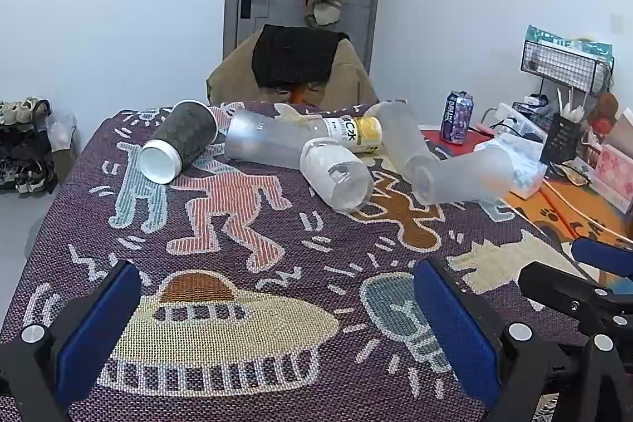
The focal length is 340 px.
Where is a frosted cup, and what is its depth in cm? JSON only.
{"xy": [259, 139], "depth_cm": 50.8}
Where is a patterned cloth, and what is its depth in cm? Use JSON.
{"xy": [277, 370], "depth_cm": 22.9}
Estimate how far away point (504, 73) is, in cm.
102.7
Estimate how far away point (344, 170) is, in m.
0.42
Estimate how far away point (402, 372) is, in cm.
22.7
